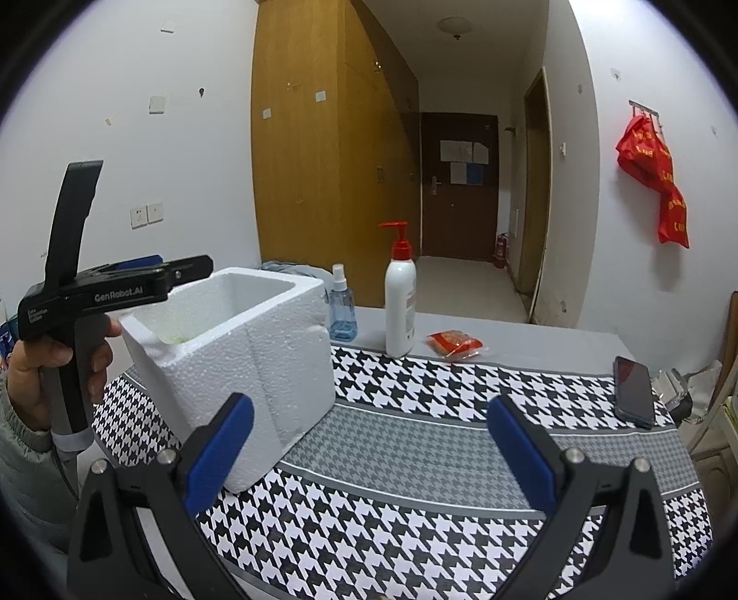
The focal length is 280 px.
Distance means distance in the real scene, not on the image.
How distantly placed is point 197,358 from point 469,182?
385.3 cm

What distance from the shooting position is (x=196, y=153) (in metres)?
1.047

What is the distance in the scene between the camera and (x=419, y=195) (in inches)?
137.32

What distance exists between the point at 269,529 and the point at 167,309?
0.845 feet

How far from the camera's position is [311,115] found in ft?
4.001

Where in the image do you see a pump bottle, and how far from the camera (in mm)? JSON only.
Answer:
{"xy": [400, 300], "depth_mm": 391}

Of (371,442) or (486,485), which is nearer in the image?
(486,485)

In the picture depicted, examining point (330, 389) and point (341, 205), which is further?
point (341, 205)

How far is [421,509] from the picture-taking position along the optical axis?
0.208m

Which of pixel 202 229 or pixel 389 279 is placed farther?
pixel 202 229

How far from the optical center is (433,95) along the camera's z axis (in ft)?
9.437

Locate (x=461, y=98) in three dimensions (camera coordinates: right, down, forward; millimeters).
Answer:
(1218, -2851, 2772)

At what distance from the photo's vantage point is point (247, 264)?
160.0cm

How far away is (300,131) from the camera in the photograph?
1.278m

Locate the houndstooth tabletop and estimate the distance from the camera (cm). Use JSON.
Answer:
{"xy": [415, 443], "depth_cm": 28.2}

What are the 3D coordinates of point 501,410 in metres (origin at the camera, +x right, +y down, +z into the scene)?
(0.049, 0.036, 0.093)

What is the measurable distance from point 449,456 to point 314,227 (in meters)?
1.453

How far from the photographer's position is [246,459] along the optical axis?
0.701 feet

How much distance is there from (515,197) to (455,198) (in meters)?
0.894
